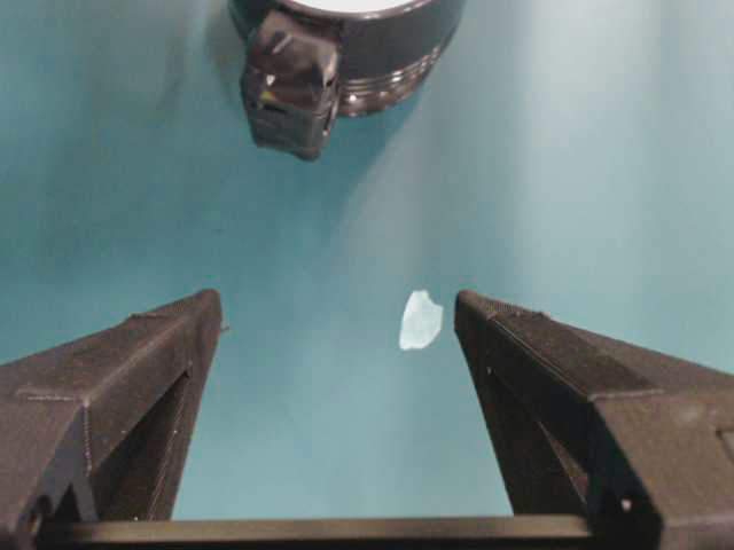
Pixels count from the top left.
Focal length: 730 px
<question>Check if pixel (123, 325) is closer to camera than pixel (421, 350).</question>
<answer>yes</answer>
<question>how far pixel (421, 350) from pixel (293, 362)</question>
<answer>3.9 centimeters</answer>
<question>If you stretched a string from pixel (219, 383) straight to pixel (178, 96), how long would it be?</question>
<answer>9.3 centimeters</answer>
